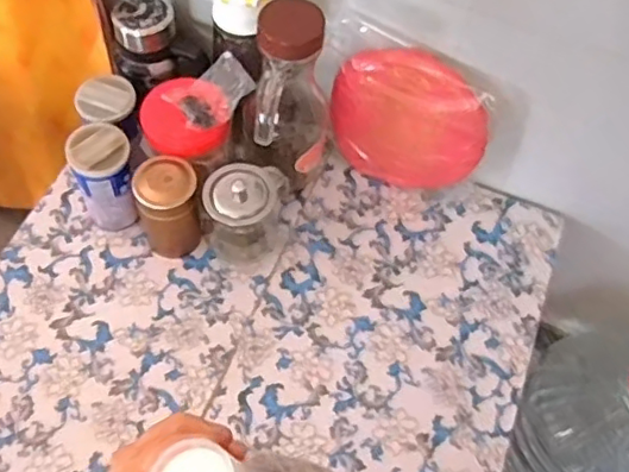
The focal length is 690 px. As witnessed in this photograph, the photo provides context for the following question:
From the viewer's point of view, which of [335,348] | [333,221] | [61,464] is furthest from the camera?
[333,221]

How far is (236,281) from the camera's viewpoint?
77.5 centimetres

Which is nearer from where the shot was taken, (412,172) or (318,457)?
(318,457)

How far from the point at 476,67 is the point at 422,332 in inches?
11.43

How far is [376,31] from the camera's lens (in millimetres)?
712

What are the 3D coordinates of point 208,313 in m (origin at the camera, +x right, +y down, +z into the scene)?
(-0.117, 0.085, 0.752)

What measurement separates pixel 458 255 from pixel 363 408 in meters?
0.21

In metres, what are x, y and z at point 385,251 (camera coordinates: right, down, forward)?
(0.082, 0.017, 0.805)

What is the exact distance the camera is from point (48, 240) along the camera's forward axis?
0.78 metres

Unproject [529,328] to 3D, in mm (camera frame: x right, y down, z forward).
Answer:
(233, 101, 774)

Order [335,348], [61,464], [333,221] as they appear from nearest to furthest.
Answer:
[61,464], [335,348], [333,221]

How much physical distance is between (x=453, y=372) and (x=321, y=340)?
0.14 m

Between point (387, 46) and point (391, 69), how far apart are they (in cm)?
2.4

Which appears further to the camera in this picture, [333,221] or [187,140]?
[333,221]

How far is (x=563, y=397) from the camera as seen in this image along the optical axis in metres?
0.89

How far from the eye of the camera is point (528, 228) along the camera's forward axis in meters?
0.83

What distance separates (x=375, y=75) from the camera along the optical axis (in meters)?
0.73

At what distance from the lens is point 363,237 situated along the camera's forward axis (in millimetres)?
812

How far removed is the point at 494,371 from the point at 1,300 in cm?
53.9

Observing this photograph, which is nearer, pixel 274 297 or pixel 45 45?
pixel 274 297

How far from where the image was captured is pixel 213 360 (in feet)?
2.38

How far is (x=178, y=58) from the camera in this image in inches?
30.94

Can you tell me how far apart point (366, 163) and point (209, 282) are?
0.24m
